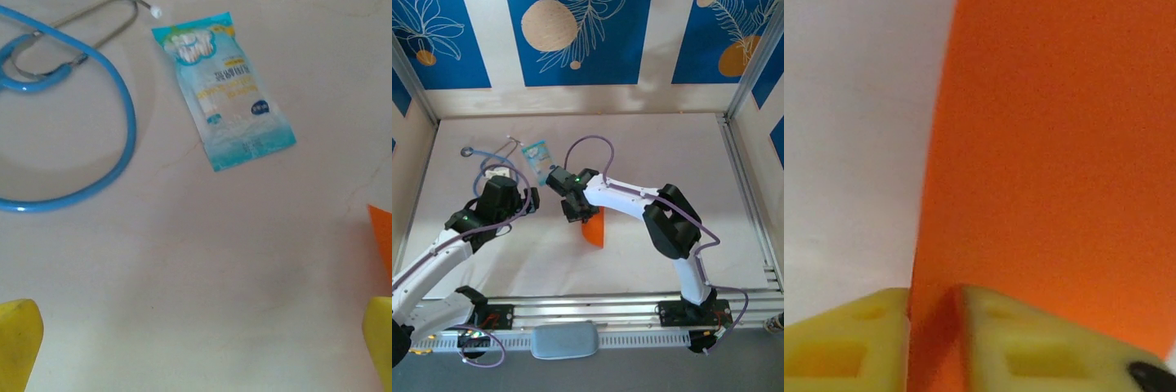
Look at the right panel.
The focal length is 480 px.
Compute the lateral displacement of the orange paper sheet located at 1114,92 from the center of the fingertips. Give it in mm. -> 45 mm right to line up with the orange paper sheet located at 1114,92.
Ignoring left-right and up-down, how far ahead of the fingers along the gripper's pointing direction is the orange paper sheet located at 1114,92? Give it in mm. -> 44 mm.
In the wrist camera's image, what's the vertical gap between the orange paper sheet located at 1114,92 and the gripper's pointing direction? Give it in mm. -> Around 29 mm up, I think.
